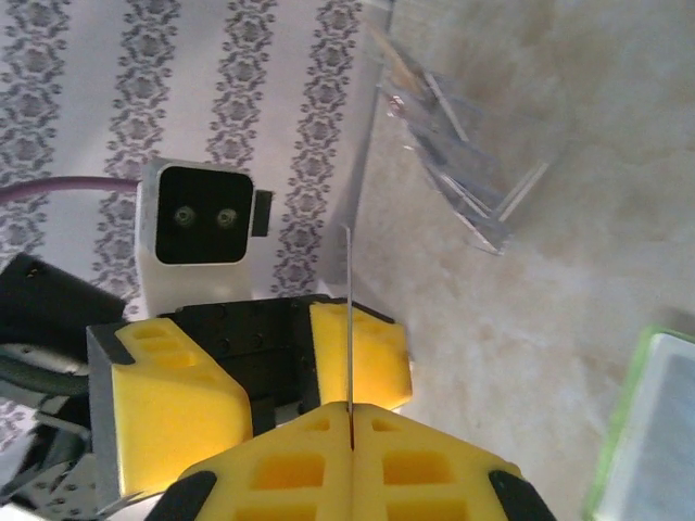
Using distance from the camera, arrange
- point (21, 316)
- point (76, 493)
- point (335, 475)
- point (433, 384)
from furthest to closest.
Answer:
point (433, 384) → point (76, 493) → point (21, 316) → point (335, 475)

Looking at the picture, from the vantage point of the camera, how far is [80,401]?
0.24m

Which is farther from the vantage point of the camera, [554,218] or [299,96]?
[299,96]

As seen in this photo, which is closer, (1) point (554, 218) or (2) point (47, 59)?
(1) point (554, 218)

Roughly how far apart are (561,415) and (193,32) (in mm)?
665

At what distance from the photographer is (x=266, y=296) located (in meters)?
0.70

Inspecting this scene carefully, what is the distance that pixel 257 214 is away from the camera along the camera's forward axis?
19.9 cm

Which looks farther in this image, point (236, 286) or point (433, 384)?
point (433, 384)

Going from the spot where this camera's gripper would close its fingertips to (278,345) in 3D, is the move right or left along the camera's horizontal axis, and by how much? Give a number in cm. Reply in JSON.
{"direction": "left", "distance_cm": 3.3}

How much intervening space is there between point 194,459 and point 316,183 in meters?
0.62

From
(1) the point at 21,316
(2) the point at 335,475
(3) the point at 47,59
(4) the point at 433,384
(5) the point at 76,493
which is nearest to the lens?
(2) the point at 335,475

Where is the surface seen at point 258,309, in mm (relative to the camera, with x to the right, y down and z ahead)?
(-41, 21, 198)

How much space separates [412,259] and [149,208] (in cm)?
32.9

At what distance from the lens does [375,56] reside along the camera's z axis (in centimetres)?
70.5

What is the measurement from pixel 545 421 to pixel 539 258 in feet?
0.34

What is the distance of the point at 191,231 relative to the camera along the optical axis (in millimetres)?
181

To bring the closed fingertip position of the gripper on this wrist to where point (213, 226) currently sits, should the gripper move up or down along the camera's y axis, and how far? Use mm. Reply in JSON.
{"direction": "up", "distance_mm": 52}

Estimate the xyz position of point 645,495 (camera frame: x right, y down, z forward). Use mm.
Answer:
(138, 107, 196)

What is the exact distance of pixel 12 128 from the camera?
0.56 m

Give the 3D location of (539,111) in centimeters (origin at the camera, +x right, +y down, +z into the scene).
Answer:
(13.8, -11.1, 30.6)

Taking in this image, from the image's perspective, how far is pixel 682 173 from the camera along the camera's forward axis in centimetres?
20.4

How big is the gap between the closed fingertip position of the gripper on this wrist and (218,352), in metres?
0.10

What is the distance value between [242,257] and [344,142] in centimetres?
55.0

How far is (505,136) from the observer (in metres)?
0.34

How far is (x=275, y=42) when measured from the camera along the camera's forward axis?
2.146ft

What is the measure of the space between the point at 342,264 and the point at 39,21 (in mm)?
542

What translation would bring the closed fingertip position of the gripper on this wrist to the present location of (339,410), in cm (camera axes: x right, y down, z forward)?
(-0.2, -0.6, -0.9)
